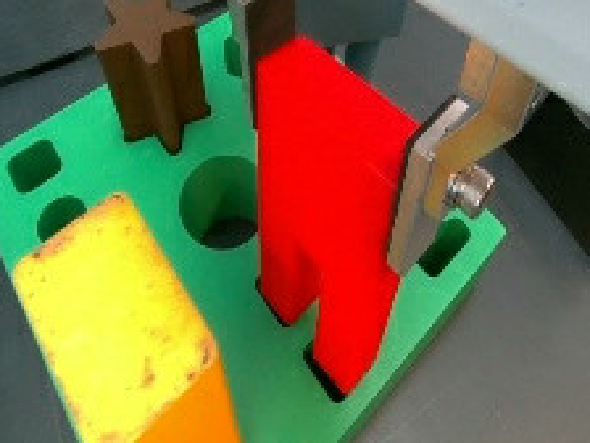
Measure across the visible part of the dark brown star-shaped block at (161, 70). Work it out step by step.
Actual span ≈ 5.1 cm
Edge pixels: (109, 83), (198, 62)
Span in the image = √((198 − 109)² + (83 − 62)²) = 91 px
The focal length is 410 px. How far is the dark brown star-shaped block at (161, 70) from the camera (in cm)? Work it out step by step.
Distance = focal length × actual span / span in the image = 410 × 5.1 / 91 = 23.0 cm
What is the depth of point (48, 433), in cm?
23.2
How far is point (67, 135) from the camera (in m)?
0.259
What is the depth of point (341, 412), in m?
0.198
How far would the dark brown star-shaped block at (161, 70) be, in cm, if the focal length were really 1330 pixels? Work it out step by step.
Distance = focal length × actual span / span in the image = 1330 × 5.1 / 91 = 74.5 cm
